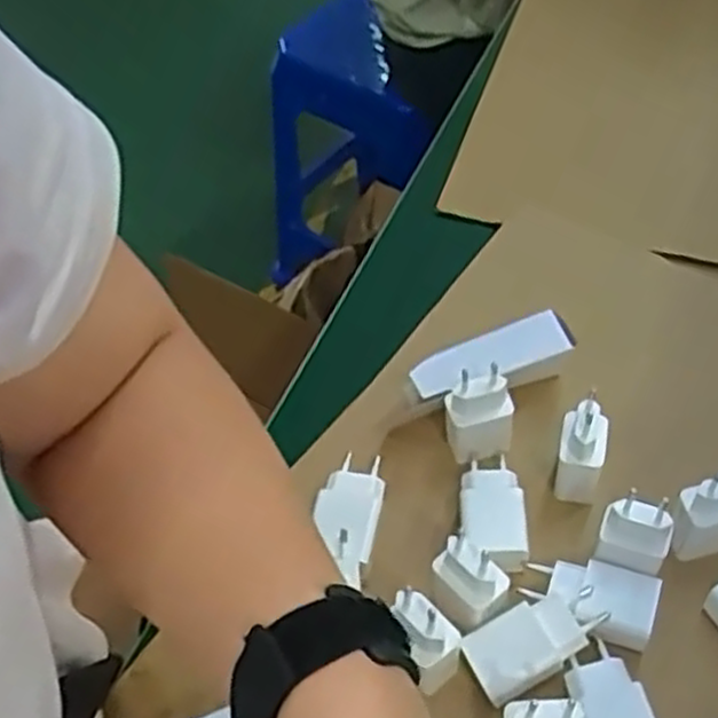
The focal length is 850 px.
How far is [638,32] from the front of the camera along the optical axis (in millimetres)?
1065

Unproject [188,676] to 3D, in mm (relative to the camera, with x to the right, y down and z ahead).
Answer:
(-88, 172, 457)

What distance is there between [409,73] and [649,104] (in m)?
0.338

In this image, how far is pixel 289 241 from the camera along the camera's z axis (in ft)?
5.237

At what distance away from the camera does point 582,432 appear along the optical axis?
474 mm

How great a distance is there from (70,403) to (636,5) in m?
0.957

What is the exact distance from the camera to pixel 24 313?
0.231 metres

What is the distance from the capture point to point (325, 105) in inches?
53.34

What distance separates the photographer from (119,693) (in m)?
0.460

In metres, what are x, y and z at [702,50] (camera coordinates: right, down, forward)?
(0.419, -0.365, 1.021)

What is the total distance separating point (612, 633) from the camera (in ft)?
1.439

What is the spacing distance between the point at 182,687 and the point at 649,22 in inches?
36.77

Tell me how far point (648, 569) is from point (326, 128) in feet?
3.454

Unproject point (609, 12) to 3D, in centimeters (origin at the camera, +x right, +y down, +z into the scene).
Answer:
(31.5, -41.6, 106.5)

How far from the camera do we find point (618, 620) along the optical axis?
1.420 ft

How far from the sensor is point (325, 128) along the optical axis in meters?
1.383

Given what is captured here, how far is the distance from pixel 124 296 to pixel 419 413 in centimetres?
26.5
